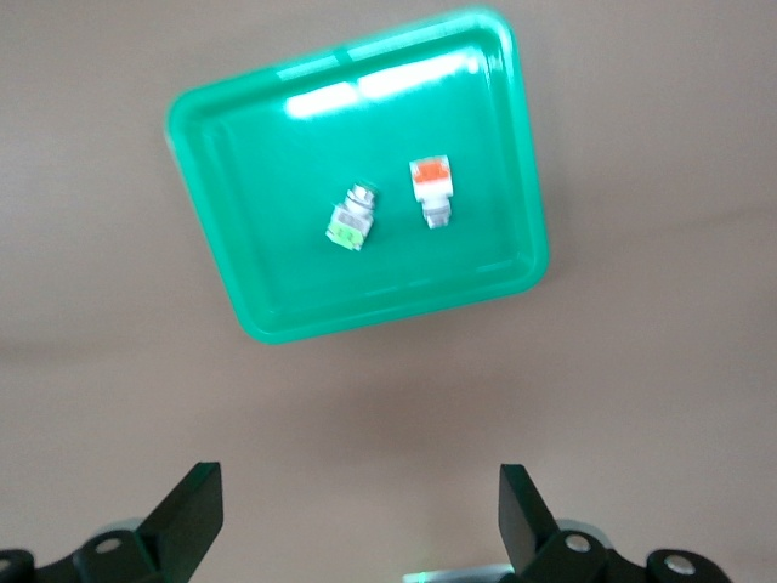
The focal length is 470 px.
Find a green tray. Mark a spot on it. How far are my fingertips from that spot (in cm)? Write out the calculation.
Where the fingertips would meet: at (362, 474), depth ≈ 16.4 cm
Green tray: at (271, 145), depth ≈ 47.2 cm
Ahead = object depth − fingertip depth = 47.2 − 16.4 = 30.8 cm
Right of the fingertips ≈ -11.1 cm
Down from the fingertips ≈ -21.5 cm
Total distance = √(ahead² + right² + down²) = √(30.8² + (-11.1)² + (-21.5)²) = 39.2 cm
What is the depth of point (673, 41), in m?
0.422
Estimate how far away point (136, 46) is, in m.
0.448
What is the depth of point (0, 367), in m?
0.573
